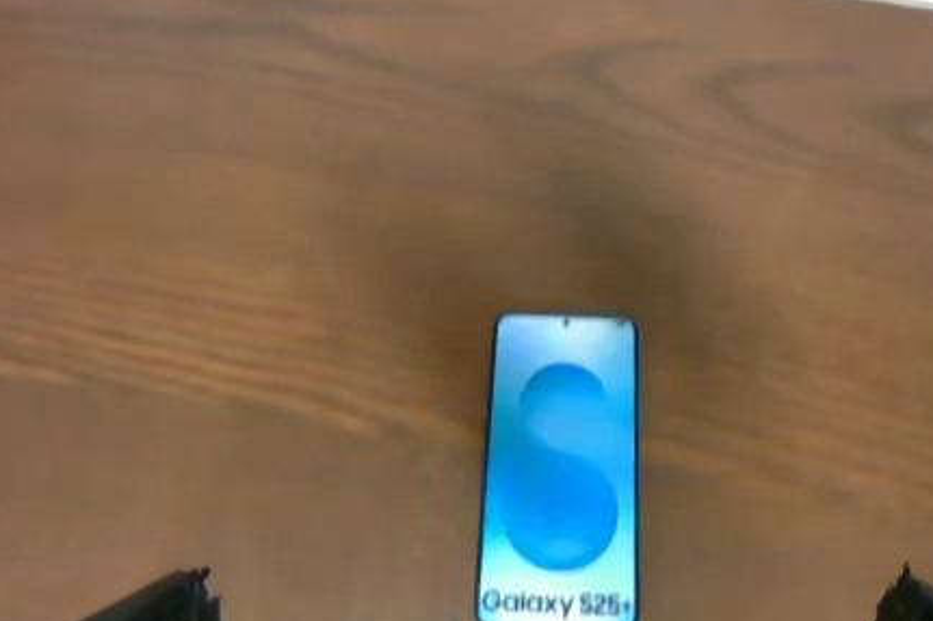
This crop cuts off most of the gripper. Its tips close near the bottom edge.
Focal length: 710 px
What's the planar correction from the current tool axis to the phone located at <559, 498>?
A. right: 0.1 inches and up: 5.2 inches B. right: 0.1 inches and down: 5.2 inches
B
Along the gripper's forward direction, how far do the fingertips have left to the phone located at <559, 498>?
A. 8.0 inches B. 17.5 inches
A
